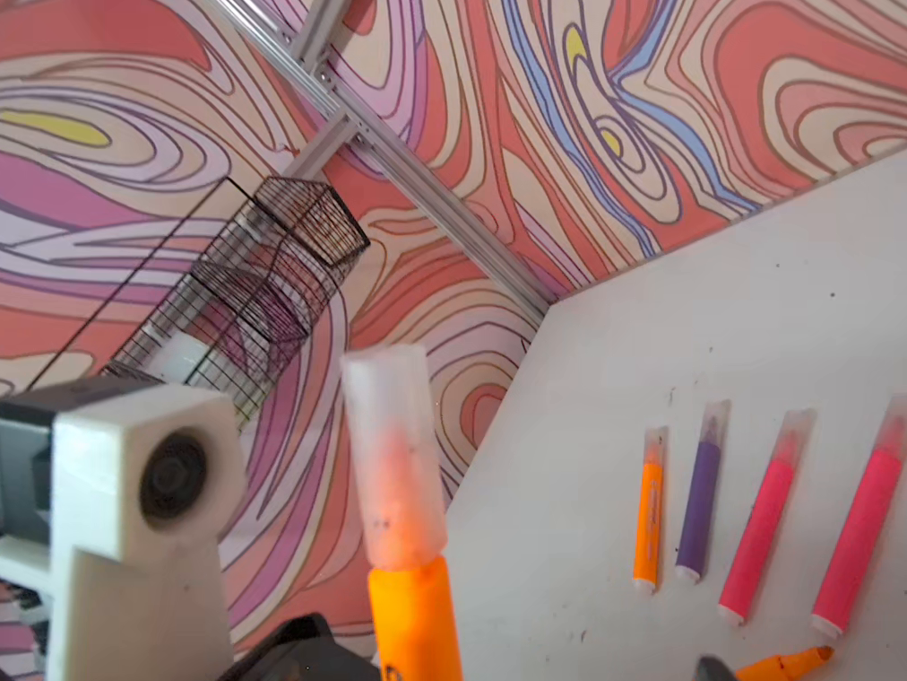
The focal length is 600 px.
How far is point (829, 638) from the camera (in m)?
0.30
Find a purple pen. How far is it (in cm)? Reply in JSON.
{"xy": [703, 490], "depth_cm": 41.4}
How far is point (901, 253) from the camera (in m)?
0.42
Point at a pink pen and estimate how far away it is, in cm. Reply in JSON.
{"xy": [846, 571], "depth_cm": 30.4}
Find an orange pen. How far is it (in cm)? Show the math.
Location: (386, 381)
Opposite edges: (368, 589), (448, 579)
Span in pixels = sqrt((448 - 368)**2 + (589 - 579)**2) = 81 px
Real span ~ 1.5 cm
Depth = focal length * real span / span in pixels = 600 * 1.5 / 81 = 11.1 cm
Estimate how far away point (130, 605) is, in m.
0.14
